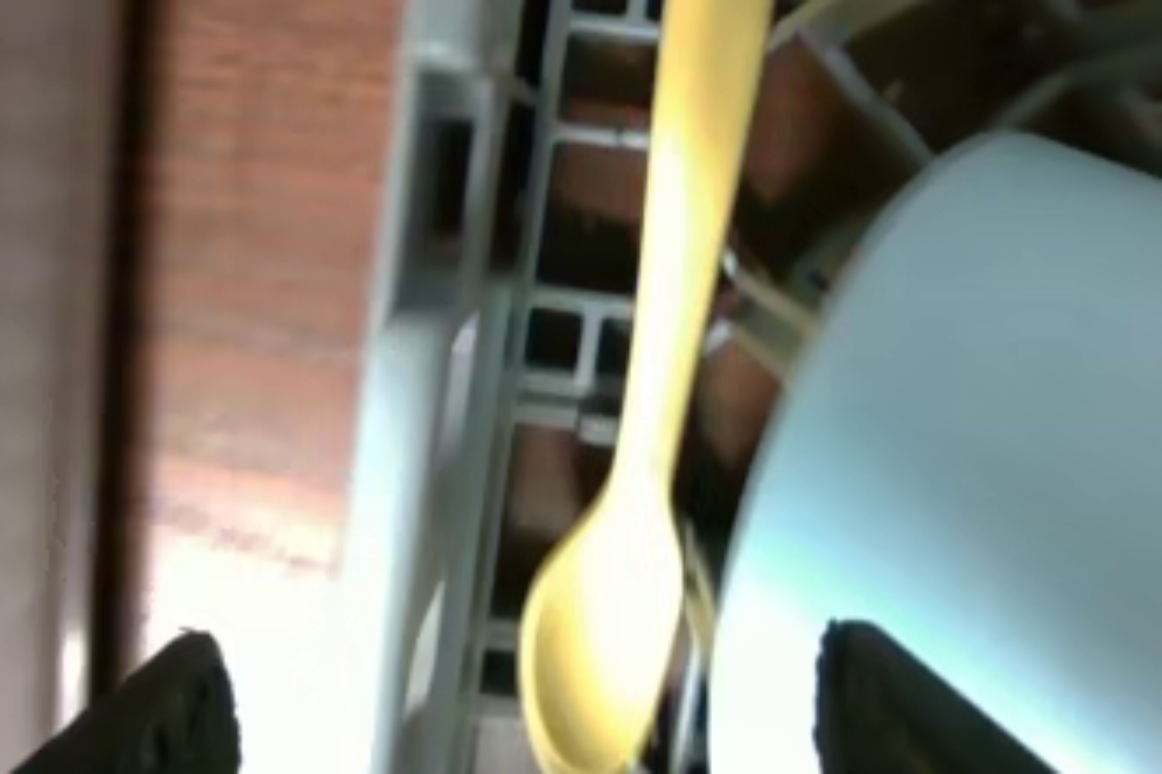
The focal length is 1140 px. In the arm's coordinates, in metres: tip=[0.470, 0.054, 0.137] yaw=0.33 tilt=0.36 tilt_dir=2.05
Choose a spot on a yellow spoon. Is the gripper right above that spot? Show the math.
Yellow spoon: pixel (603, 600)
Where the gripper would land: (542, 438)
Offset right in the image ~ 0.012 m
Offset up in the image ~ -0.023 m
Image right, in the arm's axes = (cos(yaw), sin(yaw)) = (cos(0.33), sin(0.33)) = (0.946, 0.324)
Image up, in the arm's axes = (-sin(yaw), cos(yaw)) = (-0.324, 0.946)
Move = offset right * image right + offset up * image up = 0.012 * (0.946, 0.324) + (-0.023) * (-0.324, 0.946) = (0.019, -0.018) m
Target = tip + move = (0.470, 0.054) + (0.019, -0.018) = (0.489, 0.036) m
Length of the move = sqrt(0.019**2 + (-0.018)**2) = 0.026 m
Lined up (within 0.02 m)? 0.026 >= 0.02, so no
